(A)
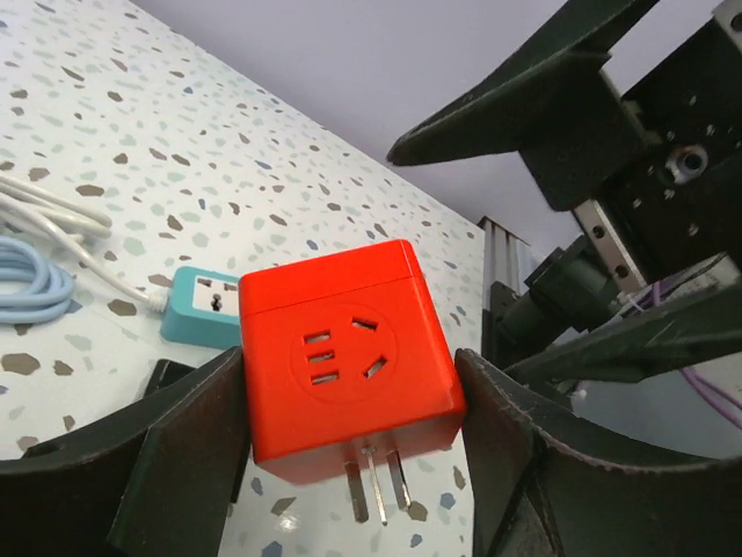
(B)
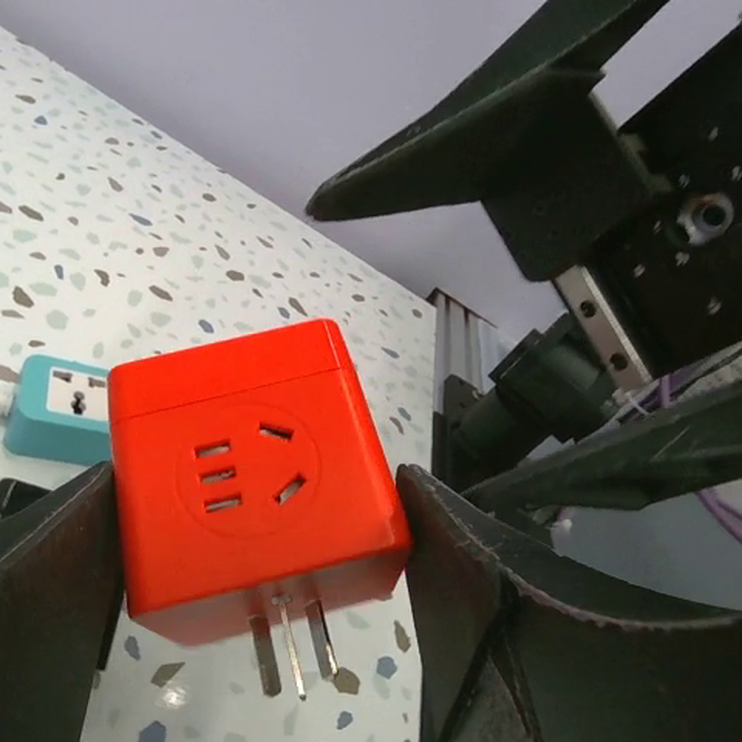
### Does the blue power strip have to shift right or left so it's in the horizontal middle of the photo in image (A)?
Right.

